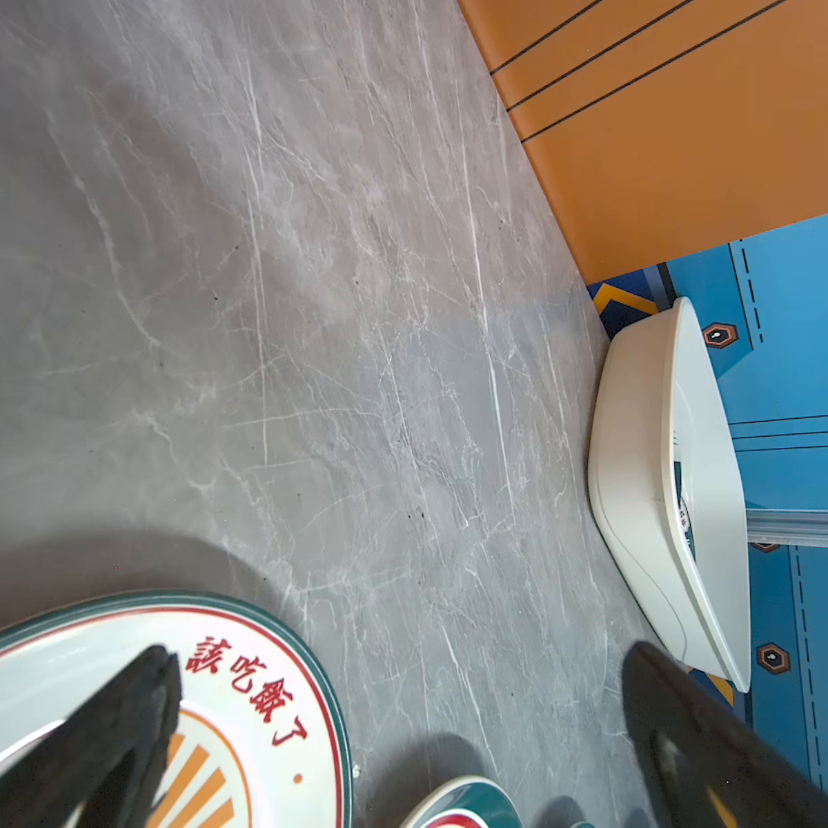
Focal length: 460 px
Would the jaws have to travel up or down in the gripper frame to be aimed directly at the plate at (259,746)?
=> down
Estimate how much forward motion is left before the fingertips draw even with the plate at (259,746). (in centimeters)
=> 5.2 centimeters
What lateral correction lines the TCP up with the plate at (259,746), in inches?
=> 2.2 inches to the left
